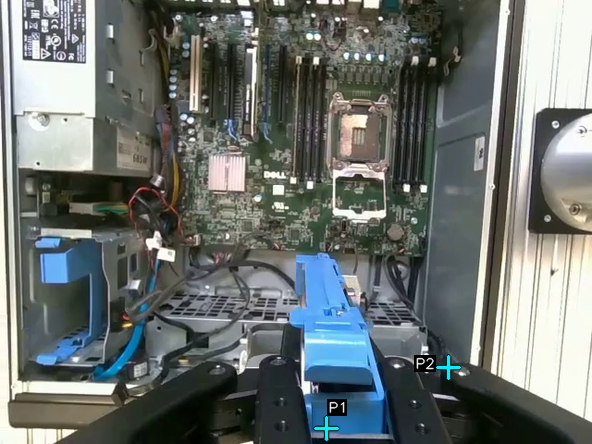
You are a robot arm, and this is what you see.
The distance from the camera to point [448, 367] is 10.4 centimeters.
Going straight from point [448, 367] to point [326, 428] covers 3.9 centimeters.
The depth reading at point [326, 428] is 9.3 centimeters.
